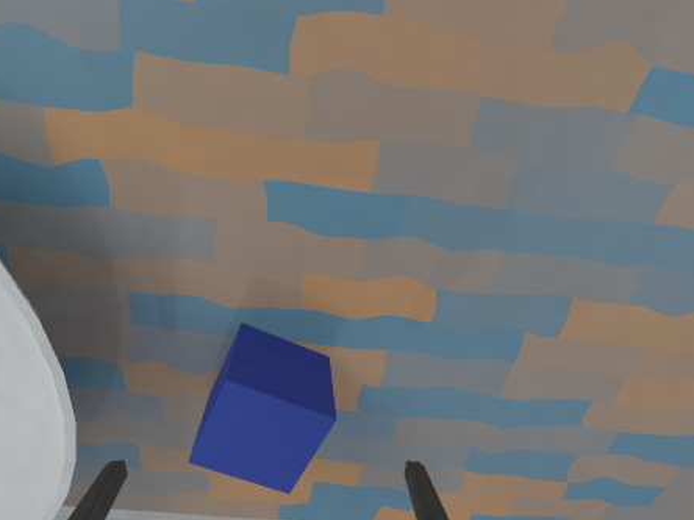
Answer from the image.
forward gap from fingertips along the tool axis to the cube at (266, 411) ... 8 millimetres
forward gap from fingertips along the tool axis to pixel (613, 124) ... 40 millimetres
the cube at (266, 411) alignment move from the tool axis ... 0 millimetres to the right, 12 millimetres up
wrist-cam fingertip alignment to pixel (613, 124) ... 91 millimetres to the right, 80 millimetres up
